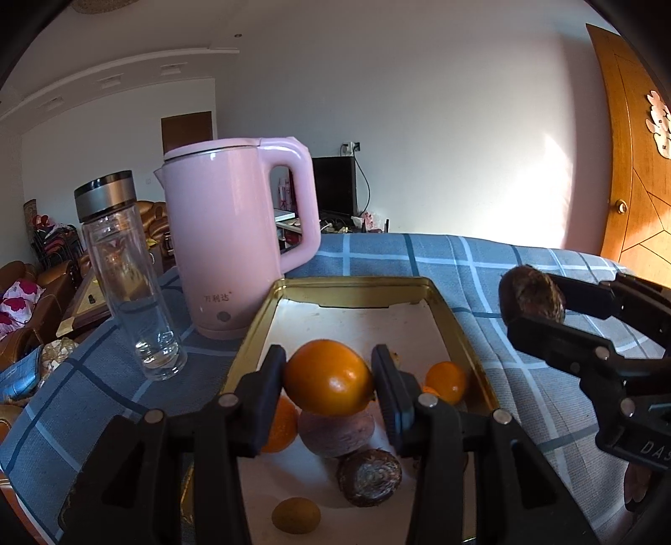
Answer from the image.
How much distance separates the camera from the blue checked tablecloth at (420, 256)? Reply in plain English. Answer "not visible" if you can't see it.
Roughly 0.389 m.

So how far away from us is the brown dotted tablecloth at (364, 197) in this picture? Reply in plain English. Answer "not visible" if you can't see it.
not visible

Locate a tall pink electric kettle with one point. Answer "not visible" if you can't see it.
(235, 247)

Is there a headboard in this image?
no

